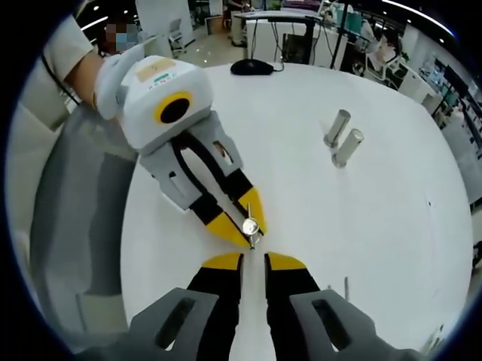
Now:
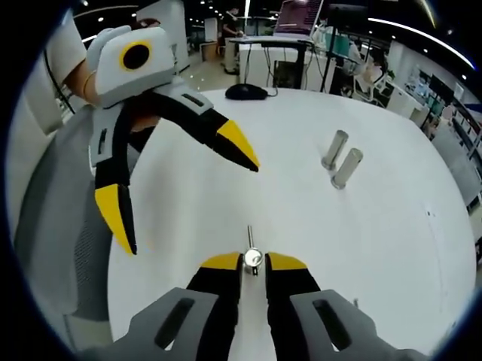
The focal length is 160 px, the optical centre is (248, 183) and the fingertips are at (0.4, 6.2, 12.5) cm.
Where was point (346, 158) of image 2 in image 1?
[347, 138]
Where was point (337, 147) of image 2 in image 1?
[339, 126]
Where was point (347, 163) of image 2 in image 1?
[348, 143]
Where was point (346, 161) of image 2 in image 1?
[347, 141]
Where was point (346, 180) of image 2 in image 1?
[346, 159]
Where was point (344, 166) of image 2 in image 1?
[345, 146]
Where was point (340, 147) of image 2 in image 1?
[342, 126]
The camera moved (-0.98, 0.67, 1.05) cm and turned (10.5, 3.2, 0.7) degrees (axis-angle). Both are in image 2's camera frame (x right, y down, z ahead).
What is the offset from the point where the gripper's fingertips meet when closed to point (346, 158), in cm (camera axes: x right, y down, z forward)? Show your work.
In image 1: (347, 138)
Lens distortion: significant, but it mostly cancels in the depth
Without the rotation = (347, 138) rotated by (-10.5, -3.2, -0.7) degrees = (332, 168)
Shift in x = 332 - 346 = -14 px
Pixels from centre = 332 - 248 = 84 px
Depth = (focal length * move right - pixels from centre * move ahead) / shift = (160 * (-0.98) - 84 * 1.05) / (-14) = (-156.8 - 88.2) / (-14) = -245 / (-14) = 17.5 cm
Right of the camera ≈ 12.5 cm
Down from the camera ≈ -3.3 cm
From the fingertips = (right, down, depth) - fingertips = (12.5, -3.3, 17.5) - (0.4, 6.2, 12.5) = (12.1, -9.5, 5.0) cm
Between the fingers? no
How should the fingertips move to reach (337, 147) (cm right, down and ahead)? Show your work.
In image 1: (339, 126)
Lens distortion: too large to triangulate
Depth by eye ≈ 20.0 cm
Right of the camera ≈ 12.6 cm
Down from the camera ≈ -5.3 cm
From the fingertips = (right, down, depth) - fingertips = (12.6, -5.3, 20.0) - (0.4, 6.2, 12.5) = (12.2, -11.5, 7.5) cm
Between the fingers? no
